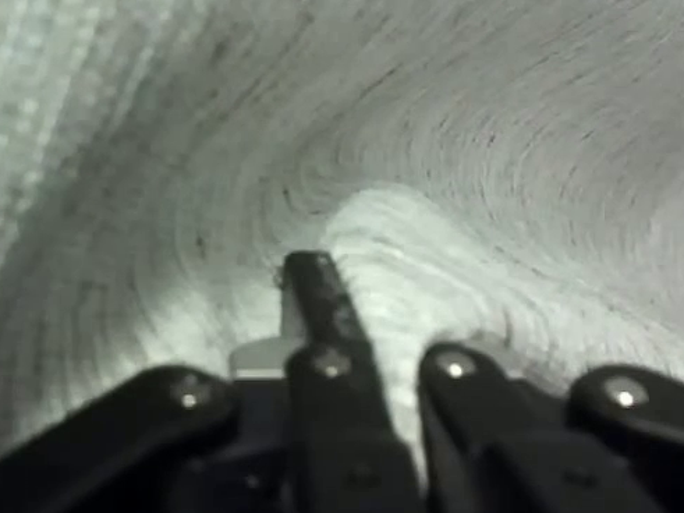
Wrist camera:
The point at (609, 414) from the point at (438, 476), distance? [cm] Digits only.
2.0
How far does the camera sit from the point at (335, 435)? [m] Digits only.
0.109
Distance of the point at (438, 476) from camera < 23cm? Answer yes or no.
Yes
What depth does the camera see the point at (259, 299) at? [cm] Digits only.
16.1
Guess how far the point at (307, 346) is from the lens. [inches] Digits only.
5.4
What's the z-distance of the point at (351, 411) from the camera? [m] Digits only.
0.119
